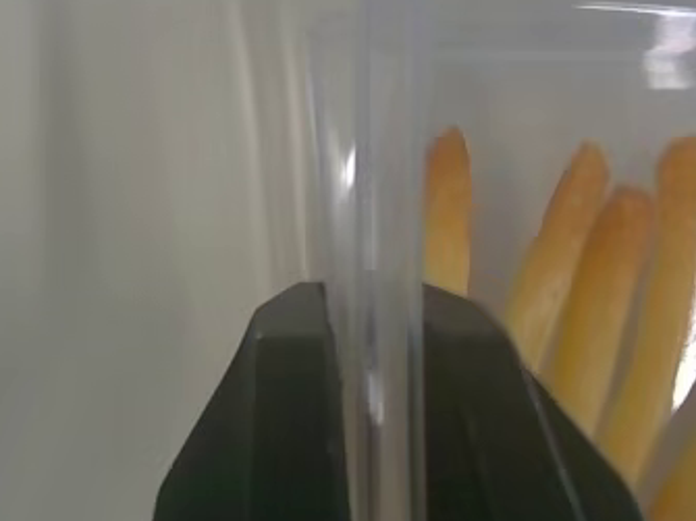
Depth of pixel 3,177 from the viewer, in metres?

Estimated at 0.148 m.

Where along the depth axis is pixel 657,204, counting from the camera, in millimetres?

Pixel 657,204 sits about 135 mm away.

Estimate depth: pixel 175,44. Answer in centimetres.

I'd estimate 15.7 cm.

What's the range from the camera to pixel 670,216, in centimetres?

13.5 cm from the camera.

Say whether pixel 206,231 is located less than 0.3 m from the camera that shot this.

Yes

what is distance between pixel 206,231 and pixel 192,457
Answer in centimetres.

8.6 cm

